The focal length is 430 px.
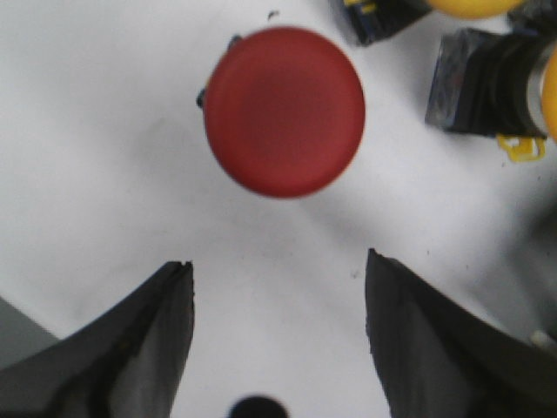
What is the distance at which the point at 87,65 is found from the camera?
0.16 metres

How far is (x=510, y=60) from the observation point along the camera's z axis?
0.437 ft

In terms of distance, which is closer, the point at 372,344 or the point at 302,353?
the point at 372,344

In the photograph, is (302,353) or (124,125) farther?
(302,353)

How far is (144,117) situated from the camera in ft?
0.55

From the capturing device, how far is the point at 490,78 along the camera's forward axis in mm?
141

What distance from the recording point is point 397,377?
0.10 meters

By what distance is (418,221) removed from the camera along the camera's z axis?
19.1 centimetres

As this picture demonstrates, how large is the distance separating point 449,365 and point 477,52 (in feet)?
0.39

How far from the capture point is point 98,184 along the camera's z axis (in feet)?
0.56

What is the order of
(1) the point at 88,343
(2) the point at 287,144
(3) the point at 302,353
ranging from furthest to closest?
(3) the point at 302,353 → (2) the point at 287,144 → (1) the point at 88,343

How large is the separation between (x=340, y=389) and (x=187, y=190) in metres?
0.12

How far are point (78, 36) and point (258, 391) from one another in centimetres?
16.8

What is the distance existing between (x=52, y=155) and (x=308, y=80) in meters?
0.12

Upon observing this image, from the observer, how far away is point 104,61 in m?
0.16

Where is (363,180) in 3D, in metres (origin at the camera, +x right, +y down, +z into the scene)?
(0.036, -0.004, 0.184)

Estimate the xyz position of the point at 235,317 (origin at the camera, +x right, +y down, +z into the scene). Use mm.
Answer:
(-20, 57, 190)

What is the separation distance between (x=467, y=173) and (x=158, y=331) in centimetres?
15.1

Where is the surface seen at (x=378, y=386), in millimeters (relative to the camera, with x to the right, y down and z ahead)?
(47, 94, 206)

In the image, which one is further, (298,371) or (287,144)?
(298,371)

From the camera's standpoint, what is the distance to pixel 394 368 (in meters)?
0.10

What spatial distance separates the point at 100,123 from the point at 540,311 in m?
0.22

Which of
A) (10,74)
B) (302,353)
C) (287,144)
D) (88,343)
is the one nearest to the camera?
(88,343)
